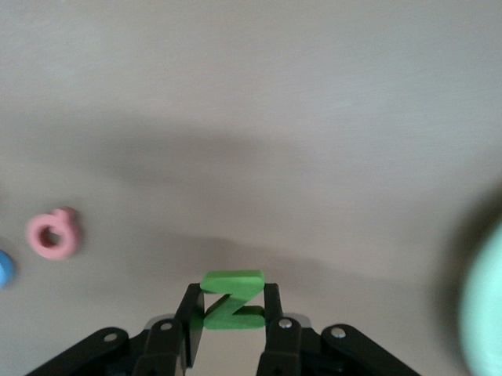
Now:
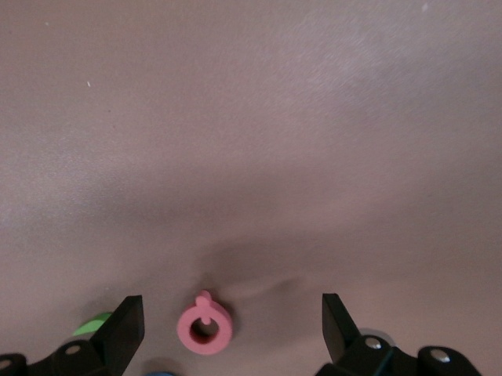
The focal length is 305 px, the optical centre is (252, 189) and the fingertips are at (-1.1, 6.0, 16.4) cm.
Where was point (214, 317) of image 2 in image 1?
[65, 232]
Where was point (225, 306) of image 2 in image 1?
[80, 229]
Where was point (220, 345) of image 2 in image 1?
[58, 255]
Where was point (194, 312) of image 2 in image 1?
[50, 219]
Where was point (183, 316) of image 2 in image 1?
[38, 217]
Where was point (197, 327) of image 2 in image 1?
[47, 232]
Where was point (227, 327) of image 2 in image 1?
[72, 246]
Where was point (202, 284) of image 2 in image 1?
[70, 203]
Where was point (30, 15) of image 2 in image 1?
out of view
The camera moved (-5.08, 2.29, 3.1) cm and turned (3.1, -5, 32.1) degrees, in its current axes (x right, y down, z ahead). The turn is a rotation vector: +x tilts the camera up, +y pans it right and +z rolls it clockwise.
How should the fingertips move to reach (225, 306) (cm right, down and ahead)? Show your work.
Same point in image 1: (80, 229)
Lens distortion: small
Corrected for the turn = (80, 229) rotated by (-3.1, 5, -32.1) degrees = (160, 320)
Parallax in x = 160 − 225 = -65 px
Pixels from centre = 160 − 252 = -92 px
Depth = (focal length × move right − pixels from centre × move ahead) / parallax = (305 × (-5.08) − (-92) × 3.1) / (-65) = (-1549.4 − (-285.2)) / (-65) = -1264.2 / (-65) = 19.4 cm
Right of the camera = (x − centre x) × depth / focal length = (225 − 252) × 19.4 / 305 = -1.7 cm
Down from the camera = (y − centre y) × depth / focal length = (306 − 189) × 19.4 / 305 = 7.4 cm
From the fingertips = (right, down, depth) − fingertips = (-1.7, 7.4, 19.4) − (-1.1, 6.0, 16.4) = (-0.6, 1.4, 3.0) cm
Would closing now pinch that exact spot? no
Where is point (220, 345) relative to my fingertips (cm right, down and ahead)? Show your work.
Same point in image 1: (58, 255)
Lens distortion: small
Corrected for the turn = (58, 255) rotated by (-3.1, 5, -32.1) degrees = (155, 353)
Parallax in x = 155 − 220 = -65 px
Pixels from centre = 155 − 252 = -97 px
Depth = (focal length × move right − pixels from centre × move ahead) / parallax = (305 × (-5.08) − (-97) × 3.1) / (-65) = (-1549.4 − (-300.7)) / (-65) = -1248.7 / (-65) = 19.2 cm
Right of the camera = (x − centre x) × depth / focal length = (220 − 252) × 19.2 / 305 = -2.0 cm
Down from the camera = (y − centre y) × depth / focal length = (345 − 189) × 19.2 / 305 = 9.8 cm
From the fingertips = (right, down, depth) − fingertips = (-2.0, 9.8, 19.2) − (-1.1, 6.0, 16.4) = (-0.9, 3.8, 2.8) cm
Would closing now pinch that exact spot? no
